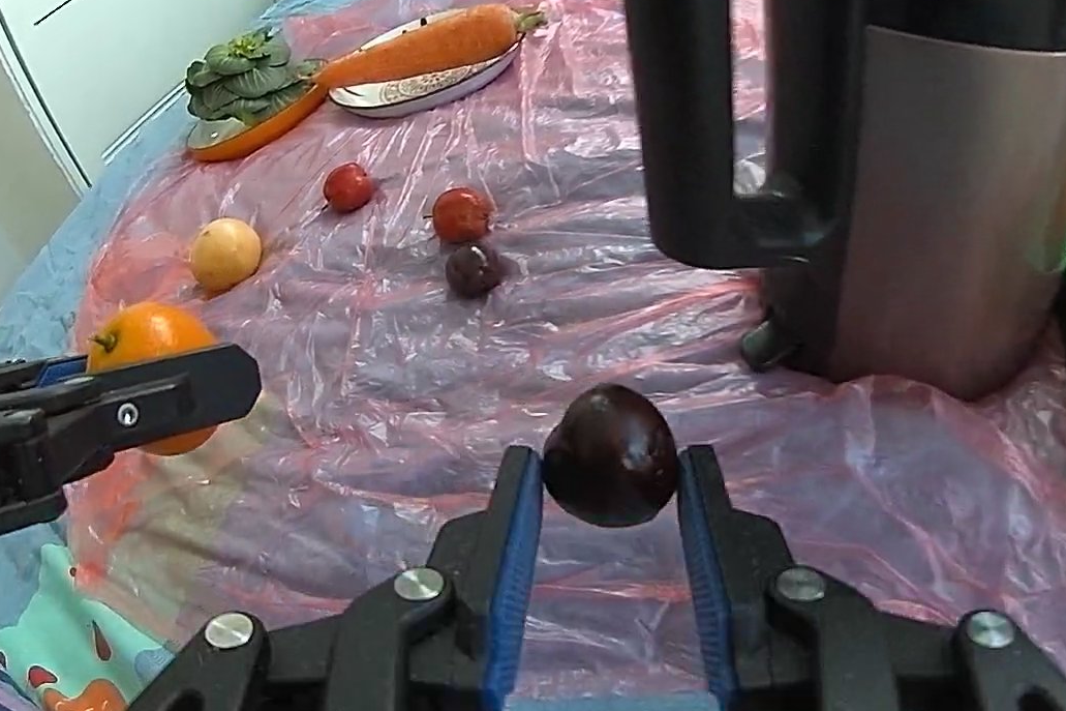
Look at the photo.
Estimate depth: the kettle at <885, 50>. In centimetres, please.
15.4 centimetres
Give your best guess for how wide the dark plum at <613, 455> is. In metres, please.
0.025 metres
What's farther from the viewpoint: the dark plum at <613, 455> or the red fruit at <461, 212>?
the red fruit
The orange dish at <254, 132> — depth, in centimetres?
51.1 centimetres
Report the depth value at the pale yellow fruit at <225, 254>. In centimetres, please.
36.8 centimetres
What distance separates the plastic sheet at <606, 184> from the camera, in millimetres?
355 millimetres
